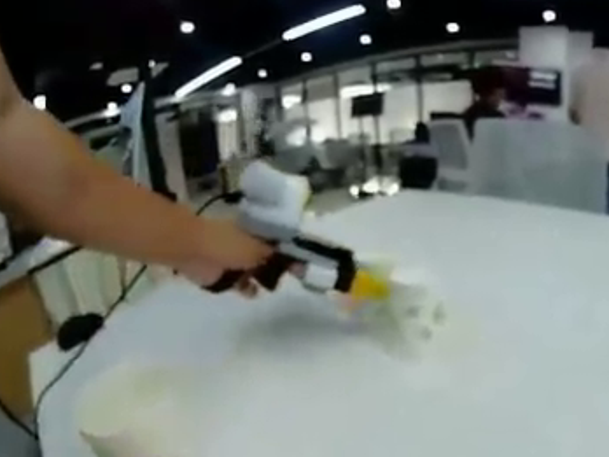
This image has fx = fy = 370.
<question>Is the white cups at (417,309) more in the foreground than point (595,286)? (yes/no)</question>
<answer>Yes</answer>
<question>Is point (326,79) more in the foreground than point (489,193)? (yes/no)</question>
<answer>No</answer>
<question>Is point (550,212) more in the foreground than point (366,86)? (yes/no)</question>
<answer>Yes</answer>
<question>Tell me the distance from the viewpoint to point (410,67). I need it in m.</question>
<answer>About 5.62 m</answer>
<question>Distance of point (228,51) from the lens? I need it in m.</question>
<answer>About 5.47 m</answer>
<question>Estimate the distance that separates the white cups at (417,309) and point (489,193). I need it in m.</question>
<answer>About 0.88 m</answer>
